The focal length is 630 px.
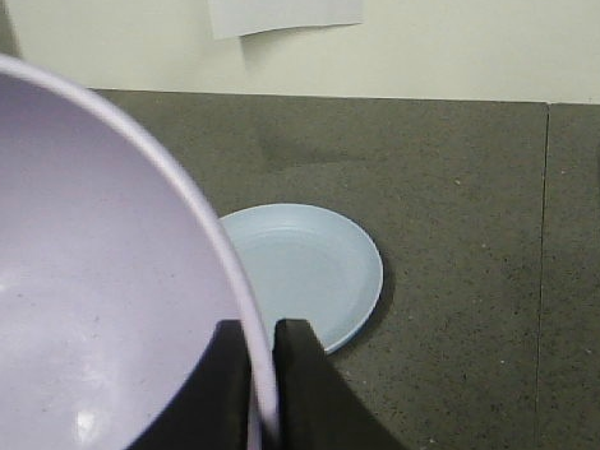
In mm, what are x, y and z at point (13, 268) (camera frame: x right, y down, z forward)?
(-76, 12, 163)

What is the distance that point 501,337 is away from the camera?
1.898ft

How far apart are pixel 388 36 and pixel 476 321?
1.488ft

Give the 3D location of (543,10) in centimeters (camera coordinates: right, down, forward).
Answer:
(30.1, -26.7, 79.9)

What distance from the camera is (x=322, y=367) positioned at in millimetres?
98

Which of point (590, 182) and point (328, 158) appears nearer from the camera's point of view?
point (590, 182)

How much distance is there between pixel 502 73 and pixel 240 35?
0.365m

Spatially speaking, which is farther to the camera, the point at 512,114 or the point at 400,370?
the point at 512,114

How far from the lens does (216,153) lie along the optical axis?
87.9 centimetres

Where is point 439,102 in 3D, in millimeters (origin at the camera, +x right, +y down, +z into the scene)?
(198, -175, 908)

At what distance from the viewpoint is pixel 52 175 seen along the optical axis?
0.147 meters

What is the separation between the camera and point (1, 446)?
159mm

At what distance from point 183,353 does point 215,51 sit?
0.884 meters

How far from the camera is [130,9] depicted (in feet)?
3.190

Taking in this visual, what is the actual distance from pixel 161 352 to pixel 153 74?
0.951 meters

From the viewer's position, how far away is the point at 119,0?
96.6cm

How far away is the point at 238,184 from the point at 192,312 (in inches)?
26.46

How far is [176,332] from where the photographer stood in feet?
0.501

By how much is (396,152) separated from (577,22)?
268 mm

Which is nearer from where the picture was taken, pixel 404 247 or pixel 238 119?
pixel 404 247

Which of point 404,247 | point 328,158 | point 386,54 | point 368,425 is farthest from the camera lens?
point 386,54

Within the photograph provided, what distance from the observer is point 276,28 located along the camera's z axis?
89.7cm

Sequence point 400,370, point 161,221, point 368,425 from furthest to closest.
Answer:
point 400,370
point 161,221
point 368,425
